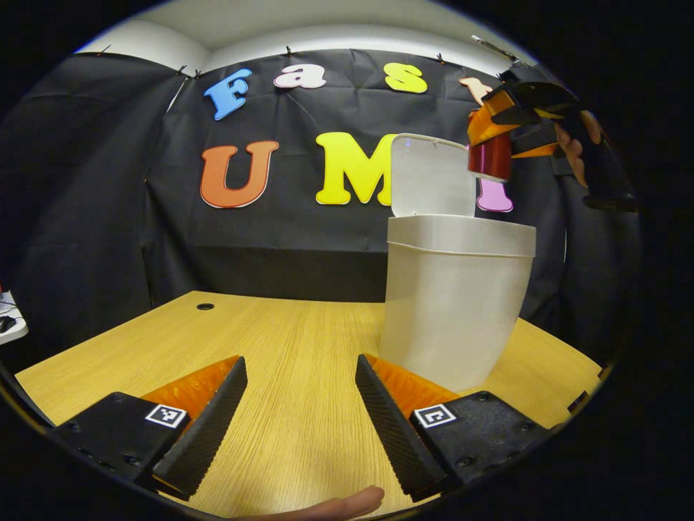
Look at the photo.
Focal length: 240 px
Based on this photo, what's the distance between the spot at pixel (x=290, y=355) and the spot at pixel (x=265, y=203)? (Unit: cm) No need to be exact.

roughly 53 cm

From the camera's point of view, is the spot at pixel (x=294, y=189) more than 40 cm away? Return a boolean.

true

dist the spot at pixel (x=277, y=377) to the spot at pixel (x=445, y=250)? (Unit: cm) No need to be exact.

roughly 30 cm

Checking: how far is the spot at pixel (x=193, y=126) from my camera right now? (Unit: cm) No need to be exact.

roughly 63 cm

